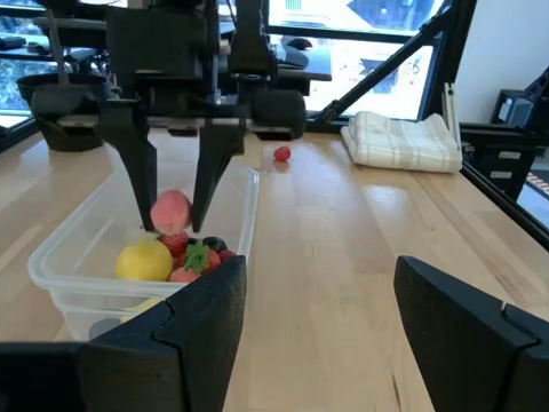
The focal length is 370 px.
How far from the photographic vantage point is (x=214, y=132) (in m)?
0.258

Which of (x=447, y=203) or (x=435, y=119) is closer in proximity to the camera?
(x=447, y=203)

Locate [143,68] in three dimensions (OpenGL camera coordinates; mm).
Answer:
(-76, 80, -217)

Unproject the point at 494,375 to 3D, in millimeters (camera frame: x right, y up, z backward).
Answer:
(38, -29, -61)

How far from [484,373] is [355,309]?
0.248 metres

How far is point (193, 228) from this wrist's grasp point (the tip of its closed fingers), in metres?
0.173

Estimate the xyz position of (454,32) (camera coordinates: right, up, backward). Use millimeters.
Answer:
(300, 289, -603)

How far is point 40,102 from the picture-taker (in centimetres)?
25.6

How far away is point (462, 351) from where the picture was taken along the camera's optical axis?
70 millimetres

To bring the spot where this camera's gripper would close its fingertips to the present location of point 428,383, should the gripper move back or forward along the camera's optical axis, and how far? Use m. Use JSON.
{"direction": "back", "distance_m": 0.025}

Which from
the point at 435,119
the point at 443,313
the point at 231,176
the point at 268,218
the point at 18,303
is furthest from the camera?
the point at 435,119

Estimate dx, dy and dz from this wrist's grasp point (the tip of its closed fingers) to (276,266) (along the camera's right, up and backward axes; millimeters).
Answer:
(-12, -37, -241)

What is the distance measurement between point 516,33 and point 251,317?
2.888 m

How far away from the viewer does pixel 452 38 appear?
0.608 metres

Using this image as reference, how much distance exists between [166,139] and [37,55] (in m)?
1.185

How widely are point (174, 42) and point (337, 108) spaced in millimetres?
518

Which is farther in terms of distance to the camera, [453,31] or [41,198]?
[453,31]

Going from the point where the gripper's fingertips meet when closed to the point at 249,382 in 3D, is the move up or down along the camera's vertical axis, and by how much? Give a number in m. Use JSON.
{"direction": "down", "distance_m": 0.095}

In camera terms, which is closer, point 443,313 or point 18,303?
point 443,313

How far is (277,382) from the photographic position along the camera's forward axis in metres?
0.240

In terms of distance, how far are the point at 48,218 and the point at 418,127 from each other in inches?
21.90

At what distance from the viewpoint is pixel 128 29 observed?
207 millimetres

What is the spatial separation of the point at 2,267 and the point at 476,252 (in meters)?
0.454

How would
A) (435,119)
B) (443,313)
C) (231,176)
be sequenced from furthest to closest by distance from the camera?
1. (435,119)
2. (231,176)
3. (443,313)

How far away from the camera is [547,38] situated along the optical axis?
236.2 centimetres

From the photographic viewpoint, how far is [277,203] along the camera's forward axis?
45.9cm

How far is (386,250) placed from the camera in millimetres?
383
